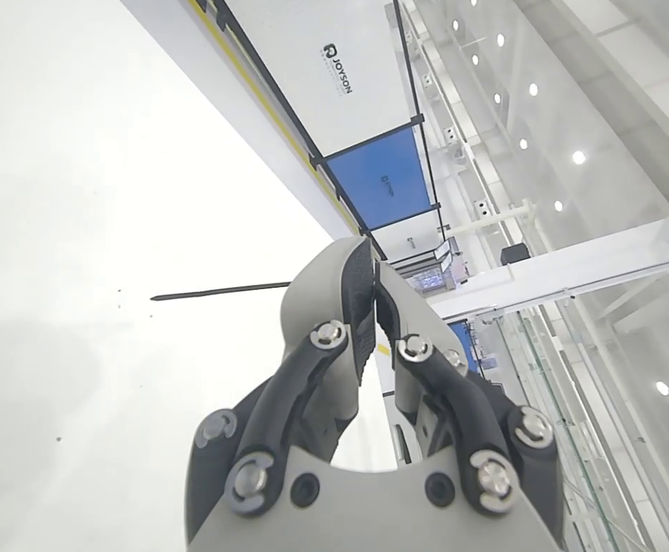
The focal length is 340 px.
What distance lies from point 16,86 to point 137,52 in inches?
5.99

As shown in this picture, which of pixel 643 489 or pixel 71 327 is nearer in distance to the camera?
pixel 71 327

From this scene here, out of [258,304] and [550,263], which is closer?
[258,304]

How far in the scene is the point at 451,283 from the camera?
3.678 metres

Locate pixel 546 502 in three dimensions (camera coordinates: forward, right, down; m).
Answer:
(0.057, 0.039, 0.042)

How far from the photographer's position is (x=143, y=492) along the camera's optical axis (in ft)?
0.708

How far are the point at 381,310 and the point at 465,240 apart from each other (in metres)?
4.693

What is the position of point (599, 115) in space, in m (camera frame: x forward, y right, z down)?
(2.814, 2.623, -1.604)

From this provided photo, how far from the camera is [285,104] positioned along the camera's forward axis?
2296 millimetres

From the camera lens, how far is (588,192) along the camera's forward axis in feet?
10.536

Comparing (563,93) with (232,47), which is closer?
(232,47)

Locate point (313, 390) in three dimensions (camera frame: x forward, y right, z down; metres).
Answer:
(0.085, -0.005, 0.030)

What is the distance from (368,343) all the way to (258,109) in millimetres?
2350

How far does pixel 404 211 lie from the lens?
3113mm

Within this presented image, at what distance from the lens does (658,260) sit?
2.340 meters

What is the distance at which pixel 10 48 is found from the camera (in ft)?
0.705

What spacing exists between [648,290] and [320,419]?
4.250m

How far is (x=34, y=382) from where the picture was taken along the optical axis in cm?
18.2

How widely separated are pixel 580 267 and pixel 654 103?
1404mm

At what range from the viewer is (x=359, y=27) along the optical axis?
185.7 centimetres

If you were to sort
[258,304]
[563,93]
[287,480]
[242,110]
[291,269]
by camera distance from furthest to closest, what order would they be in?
1. [563,93]
2. [242,110]
3. [291,269]
4. [258,304]
5. [287,480]

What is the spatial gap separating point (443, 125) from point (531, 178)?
59.67 inches

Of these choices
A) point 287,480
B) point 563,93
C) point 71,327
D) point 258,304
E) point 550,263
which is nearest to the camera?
point 287,480
